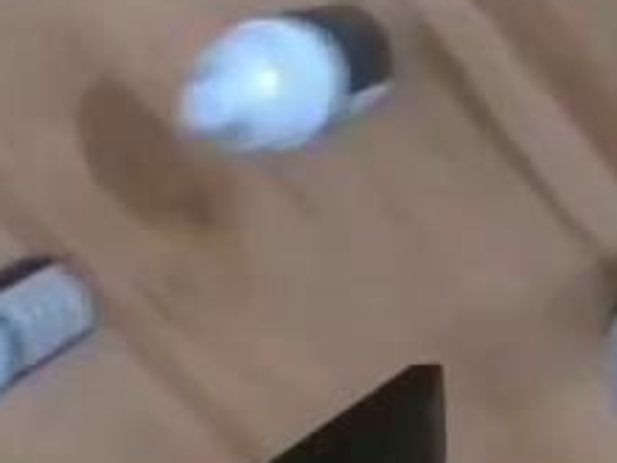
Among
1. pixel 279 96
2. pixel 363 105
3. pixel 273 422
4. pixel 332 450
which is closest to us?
pixel 332 450

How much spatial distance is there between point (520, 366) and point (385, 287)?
0.028 metres

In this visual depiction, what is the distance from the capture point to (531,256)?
0.154 metres

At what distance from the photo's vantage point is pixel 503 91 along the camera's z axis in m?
0.148

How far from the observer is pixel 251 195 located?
0.170 m

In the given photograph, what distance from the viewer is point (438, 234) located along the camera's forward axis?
0.523 feet

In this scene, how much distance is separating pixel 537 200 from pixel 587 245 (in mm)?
12

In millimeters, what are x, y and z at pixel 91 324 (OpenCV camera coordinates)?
(-40, 18, 190)

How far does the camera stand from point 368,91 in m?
0.145

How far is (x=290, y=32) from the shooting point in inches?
4.98

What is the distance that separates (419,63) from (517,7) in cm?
1.9

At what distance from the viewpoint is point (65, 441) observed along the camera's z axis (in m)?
0.201

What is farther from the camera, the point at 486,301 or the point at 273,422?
the point at 273,422

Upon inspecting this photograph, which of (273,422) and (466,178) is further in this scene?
(273,422)

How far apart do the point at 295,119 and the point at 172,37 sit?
0.051 metres

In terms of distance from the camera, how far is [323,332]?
17.3 cm

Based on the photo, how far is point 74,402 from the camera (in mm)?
197

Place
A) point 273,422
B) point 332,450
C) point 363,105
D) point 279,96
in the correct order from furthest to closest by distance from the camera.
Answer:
point 273,422
point 363,105
point 279,96
point 332,450

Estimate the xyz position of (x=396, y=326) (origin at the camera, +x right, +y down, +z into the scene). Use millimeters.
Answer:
(16, 17, 168)

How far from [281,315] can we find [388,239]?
0.086ft

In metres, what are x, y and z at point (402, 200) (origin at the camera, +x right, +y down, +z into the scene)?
(0.017, -0.005, 0.160)

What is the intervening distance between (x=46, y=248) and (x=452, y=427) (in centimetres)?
8.4

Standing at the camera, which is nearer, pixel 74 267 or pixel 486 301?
pixel 486 301
